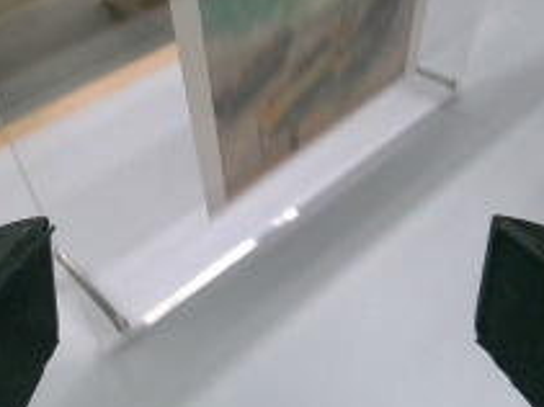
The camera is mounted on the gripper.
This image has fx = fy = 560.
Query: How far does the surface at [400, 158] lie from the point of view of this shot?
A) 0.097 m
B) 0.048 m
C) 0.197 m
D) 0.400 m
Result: D) 0.400 m
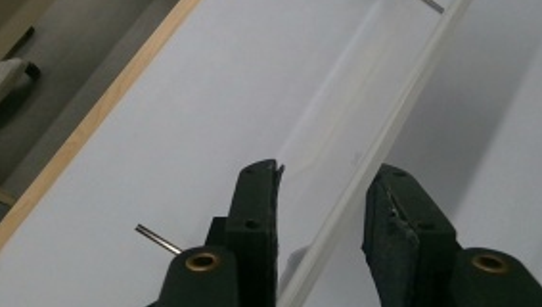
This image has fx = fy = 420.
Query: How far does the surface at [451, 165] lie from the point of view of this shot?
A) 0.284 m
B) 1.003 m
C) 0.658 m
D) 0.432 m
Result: A) 0.284 m
